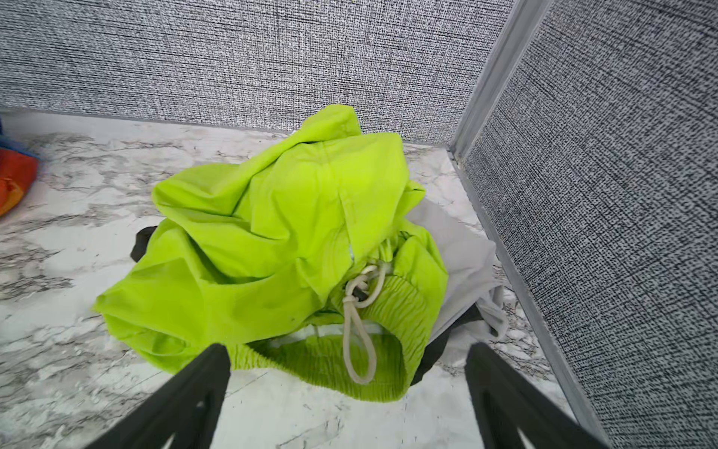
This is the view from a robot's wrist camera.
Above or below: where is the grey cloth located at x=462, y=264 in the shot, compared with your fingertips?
above
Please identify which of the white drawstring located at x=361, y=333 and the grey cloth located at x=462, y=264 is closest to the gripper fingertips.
white drawstring
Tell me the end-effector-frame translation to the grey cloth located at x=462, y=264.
right 128 mm; down 82 mm; forward 161 mm
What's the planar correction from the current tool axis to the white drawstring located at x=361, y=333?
right 12 mm; down 79 mm
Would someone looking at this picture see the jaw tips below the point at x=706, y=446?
no
